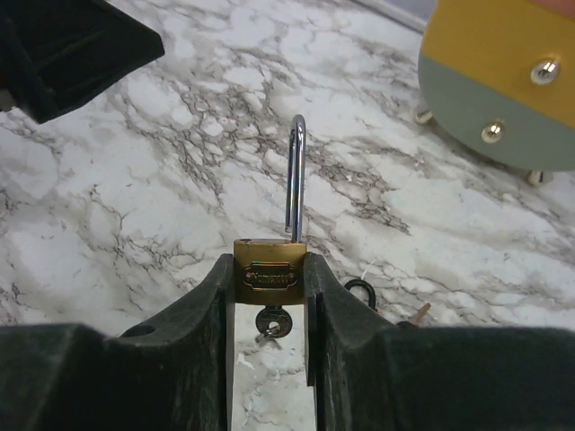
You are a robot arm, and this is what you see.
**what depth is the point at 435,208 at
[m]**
0.391 m

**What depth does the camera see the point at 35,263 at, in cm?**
33.1 cm

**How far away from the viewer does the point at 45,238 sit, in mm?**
343 mm

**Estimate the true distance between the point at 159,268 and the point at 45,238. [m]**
0.119 m

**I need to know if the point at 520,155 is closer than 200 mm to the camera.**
No

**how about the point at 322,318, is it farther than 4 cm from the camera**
Yes

